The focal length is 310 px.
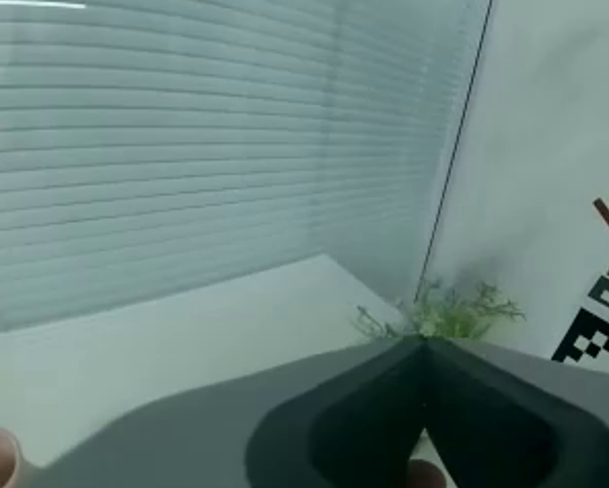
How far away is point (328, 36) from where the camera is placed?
0.417m

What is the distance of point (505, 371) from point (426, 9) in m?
0.650

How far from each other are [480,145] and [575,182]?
27.0 cm

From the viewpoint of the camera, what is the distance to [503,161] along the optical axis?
2.161 feet

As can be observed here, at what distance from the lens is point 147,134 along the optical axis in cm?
38.2

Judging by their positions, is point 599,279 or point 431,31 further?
point 431,31

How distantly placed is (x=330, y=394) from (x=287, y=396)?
10 mm

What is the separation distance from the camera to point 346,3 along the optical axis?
399mm

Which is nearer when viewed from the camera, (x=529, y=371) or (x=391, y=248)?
(x=529, y=371)

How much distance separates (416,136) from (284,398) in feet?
2.137

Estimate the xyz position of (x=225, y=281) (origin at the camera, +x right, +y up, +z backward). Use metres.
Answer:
(-0.128, -0.060, -0.534)

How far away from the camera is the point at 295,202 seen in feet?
1.770

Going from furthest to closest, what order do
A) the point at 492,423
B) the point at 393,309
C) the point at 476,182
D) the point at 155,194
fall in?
the point at 476,182
the point at 393,309
the point at 155,194
the point at 492,423

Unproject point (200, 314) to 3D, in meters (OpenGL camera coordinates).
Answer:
(-0.148, -0.099, -0.465)

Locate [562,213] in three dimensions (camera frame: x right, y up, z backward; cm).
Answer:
(62.1, 5.5, -58.1)

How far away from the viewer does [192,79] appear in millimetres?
372

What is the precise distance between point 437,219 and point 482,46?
0.489 meters

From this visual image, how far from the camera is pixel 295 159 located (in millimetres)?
500

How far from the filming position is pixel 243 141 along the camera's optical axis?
1.461 ft

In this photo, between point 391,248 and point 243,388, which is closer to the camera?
point 243,388

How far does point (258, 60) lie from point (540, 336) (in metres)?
0.964

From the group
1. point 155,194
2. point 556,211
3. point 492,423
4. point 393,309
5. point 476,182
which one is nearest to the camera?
point 492,423

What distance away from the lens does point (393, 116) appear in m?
0.557
